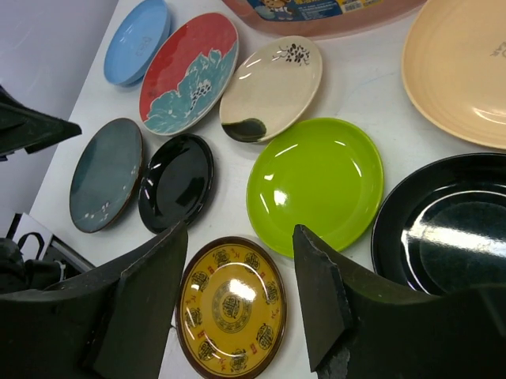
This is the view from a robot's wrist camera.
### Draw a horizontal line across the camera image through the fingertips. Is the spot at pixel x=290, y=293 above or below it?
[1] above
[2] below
[2]

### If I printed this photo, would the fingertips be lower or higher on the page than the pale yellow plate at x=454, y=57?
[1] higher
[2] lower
[2]

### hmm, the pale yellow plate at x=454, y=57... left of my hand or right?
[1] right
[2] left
[1]

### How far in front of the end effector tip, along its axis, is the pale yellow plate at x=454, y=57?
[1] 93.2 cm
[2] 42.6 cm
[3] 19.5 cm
[3]

